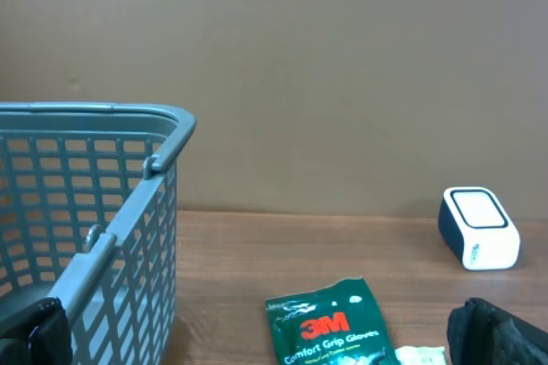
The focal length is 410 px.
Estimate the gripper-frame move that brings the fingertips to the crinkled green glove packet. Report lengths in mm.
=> 77 millimeters right, 303 millimeters down, 243 millimeters forward
